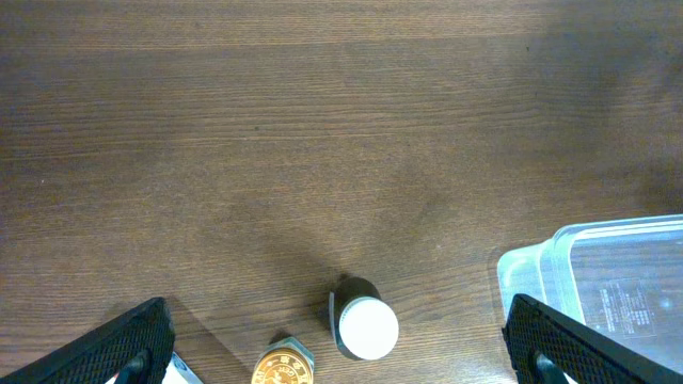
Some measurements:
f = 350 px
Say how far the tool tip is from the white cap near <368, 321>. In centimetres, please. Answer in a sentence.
The Euclidean distance from the gripper fingertips to the white cap near <368, 321> is 9.2 cm.
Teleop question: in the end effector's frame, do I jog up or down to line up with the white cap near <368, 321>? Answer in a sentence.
For pointing at the white cap near <368, 321>, the required vertical shift in the tool frame is down.
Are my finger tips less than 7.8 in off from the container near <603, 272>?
Nope
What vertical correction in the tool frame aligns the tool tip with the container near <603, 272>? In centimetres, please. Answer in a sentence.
In gripper coordinates, the vertical correction needed to align with the container near <603, 272> is 12.8 cm down.
